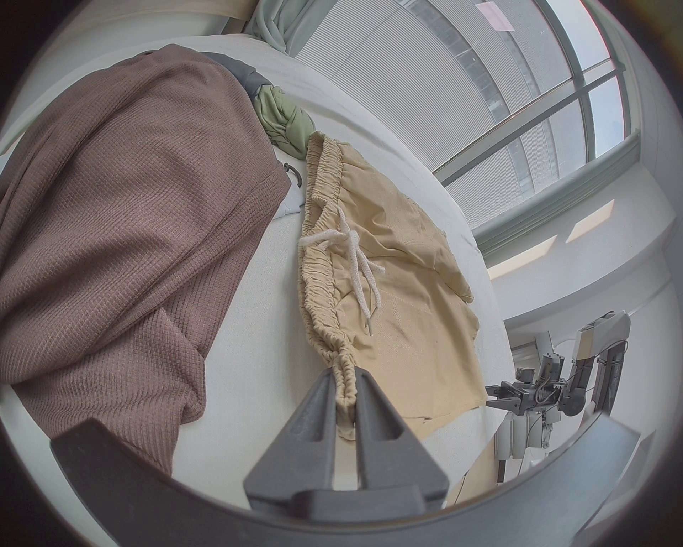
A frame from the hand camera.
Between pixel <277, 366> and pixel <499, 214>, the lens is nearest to pixel <277, 366>.
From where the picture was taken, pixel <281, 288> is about 6 inches away.
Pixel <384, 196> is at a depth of 9 inches.
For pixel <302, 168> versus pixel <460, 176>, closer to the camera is pixel <302, 168>.
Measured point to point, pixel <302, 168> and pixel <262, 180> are 4 inches apart.
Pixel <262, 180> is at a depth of 5 inches.
